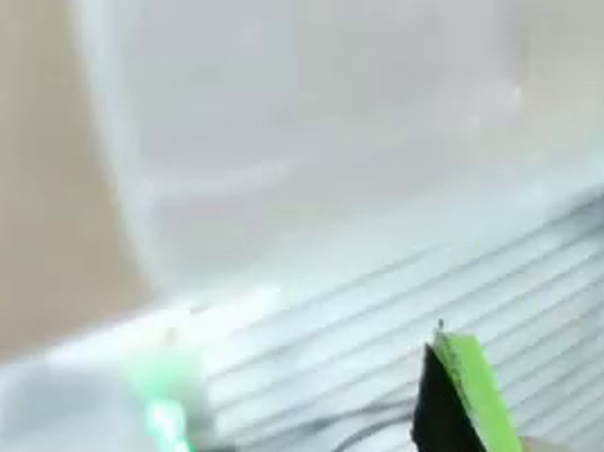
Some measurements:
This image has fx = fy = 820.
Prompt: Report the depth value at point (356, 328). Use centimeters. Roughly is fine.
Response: 71

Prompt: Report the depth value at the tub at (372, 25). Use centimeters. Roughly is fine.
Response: 48

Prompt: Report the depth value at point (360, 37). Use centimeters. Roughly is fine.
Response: 48

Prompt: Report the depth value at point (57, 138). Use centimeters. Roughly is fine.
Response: 40

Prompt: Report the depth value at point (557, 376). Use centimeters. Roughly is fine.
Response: 87

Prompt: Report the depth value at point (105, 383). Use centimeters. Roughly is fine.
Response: 59

